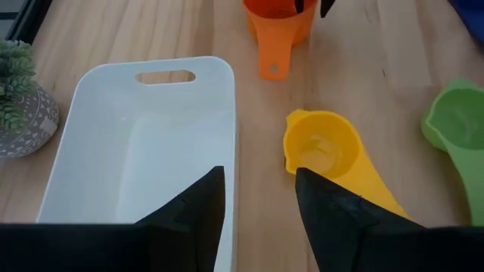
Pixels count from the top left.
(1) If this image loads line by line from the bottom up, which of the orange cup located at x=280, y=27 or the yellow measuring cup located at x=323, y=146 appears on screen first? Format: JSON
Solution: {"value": "the yellow measuring cup"}
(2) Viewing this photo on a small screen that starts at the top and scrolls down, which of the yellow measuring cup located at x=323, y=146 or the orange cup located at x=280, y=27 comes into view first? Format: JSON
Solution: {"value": "the orange cup"}
